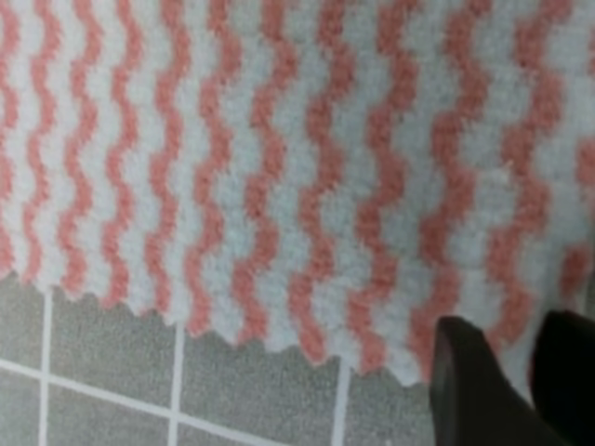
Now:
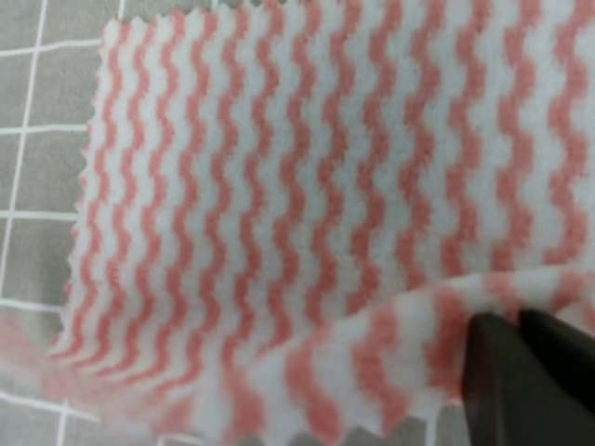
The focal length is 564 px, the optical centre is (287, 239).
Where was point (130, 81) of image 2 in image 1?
out of view
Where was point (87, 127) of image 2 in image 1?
out of view
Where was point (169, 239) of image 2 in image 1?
out of view
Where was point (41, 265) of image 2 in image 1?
out of view
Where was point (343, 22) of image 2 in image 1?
out of view
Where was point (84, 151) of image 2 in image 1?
out of view
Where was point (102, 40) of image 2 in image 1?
out of view
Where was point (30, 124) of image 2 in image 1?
out of view
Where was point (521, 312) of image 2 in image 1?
on the gripper
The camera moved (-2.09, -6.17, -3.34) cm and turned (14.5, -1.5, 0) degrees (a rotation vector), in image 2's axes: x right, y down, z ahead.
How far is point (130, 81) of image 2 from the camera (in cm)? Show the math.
Match in image 1: out of view, so can't triangulate
Depth ≈ 23.2 cm
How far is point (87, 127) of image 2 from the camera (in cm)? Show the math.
Match in image 1: out of view, so can't triangulate
Depth ≈ 23.9 cm
